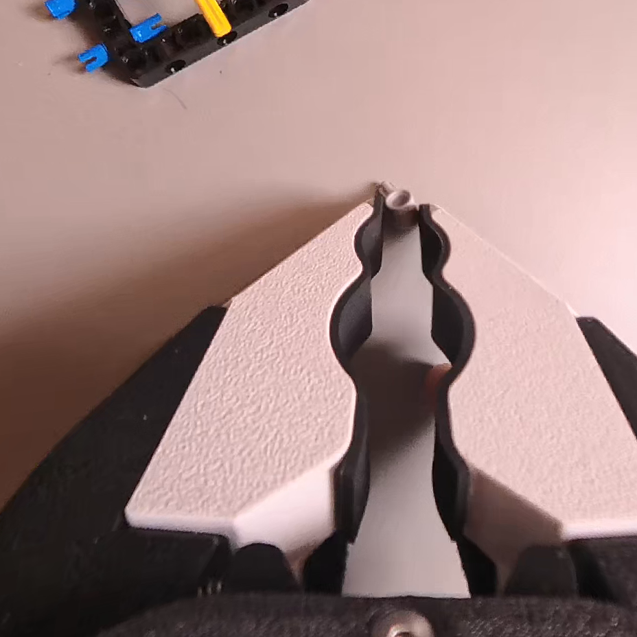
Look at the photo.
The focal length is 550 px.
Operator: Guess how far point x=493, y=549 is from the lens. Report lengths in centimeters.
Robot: Somewhere near 7.5 cm.
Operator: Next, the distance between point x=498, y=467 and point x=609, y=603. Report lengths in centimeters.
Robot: It's about 1.8 cm.
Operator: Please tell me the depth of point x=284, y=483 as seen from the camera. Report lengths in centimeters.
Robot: Close to 7.1 cm.
